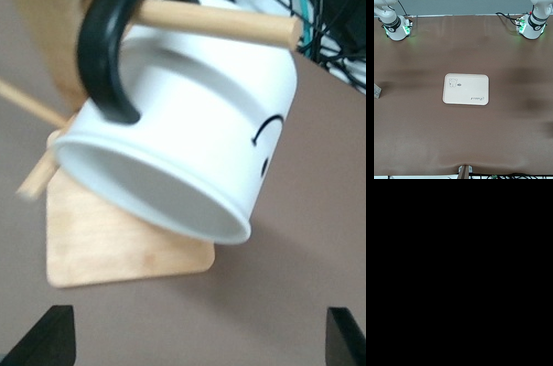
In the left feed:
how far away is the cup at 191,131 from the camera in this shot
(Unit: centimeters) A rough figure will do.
16 cm
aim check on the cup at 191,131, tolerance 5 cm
no
